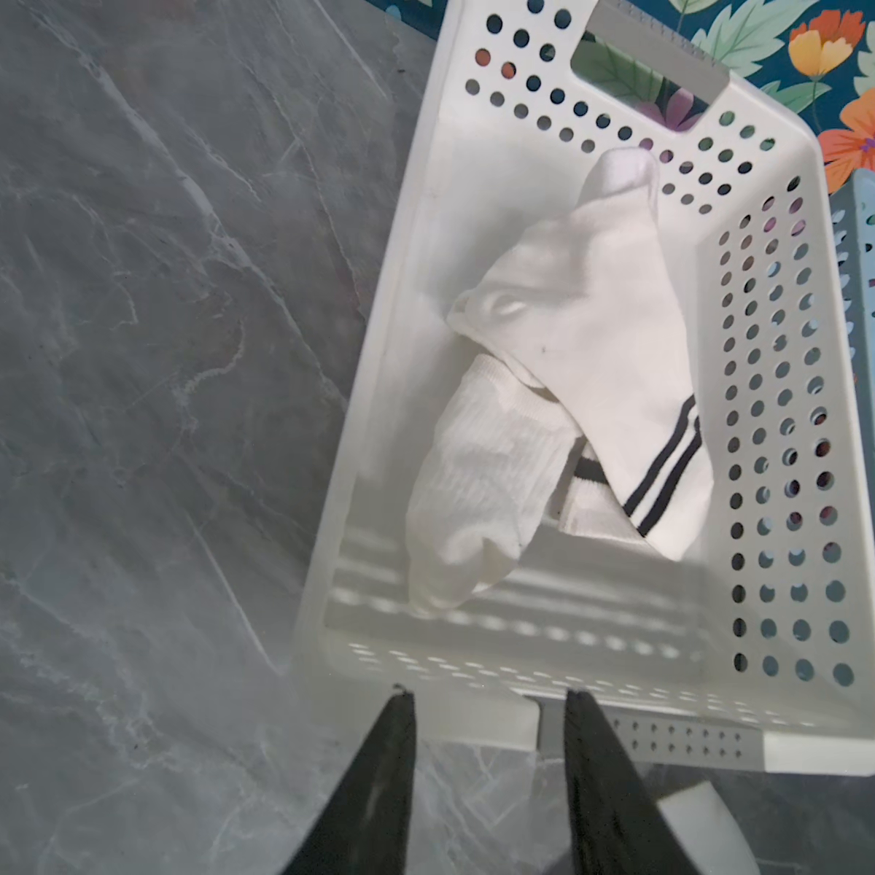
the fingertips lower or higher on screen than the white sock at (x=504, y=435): lower
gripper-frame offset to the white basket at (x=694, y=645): 9.9 cm right, 11.0 cm down, 11.4 cm forward
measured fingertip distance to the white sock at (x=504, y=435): 12.2 cm
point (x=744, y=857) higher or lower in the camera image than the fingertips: lower
